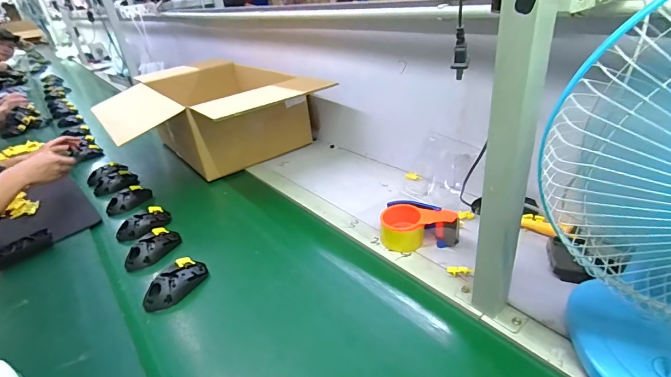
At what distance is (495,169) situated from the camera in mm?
423

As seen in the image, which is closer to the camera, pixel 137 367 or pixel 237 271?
pixel 137 367

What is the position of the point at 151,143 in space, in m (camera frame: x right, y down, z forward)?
(-0.680, -0.164, 1.344)

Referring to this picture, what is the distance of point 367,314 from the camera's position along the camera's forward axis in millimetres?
556

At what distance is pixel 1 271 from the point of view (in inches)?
29.95

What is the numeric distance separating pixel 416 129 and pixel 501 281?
468mm

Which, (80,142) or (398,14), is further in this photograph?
(80,142)

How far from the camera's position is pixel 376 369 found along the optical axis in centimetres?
48.2

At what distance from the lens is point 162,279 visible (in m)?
0.629

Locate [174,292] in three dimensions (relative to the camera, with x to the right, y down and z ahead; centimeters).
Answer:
(-27.7, 17.8, 62.4)

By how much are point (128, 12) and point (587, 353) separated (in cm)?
228.1

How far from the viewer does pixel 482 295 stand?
50.7 centimetres

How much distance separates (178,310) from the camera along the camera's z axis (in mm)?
613

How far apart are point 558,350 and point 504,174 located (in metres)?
0.254

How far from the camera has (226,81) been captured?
4.836 ft

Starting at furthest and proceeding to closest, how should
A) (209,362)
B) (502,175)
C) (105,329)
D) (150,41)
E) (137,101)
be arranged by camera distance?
1. (150,41)
2. (137,101)
3. (105,329)
4. (209,362)
5. (502,175)

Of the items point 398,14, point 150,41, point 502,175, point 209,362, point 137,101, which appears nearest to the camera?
point 502,175

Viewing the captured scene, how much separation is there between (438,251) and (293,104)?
2.078 feet

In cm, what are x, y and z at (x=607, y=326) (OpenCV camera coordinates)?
(32.8, 16.6, 44.0)

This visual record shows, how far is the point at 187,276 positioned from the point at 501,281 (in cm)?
51.3

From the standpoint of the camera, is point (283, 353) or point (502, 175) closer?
point (502, 175)

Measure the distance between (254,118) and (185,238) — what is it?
393 millimetres

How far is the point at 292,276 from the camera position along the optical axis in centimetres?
66.4
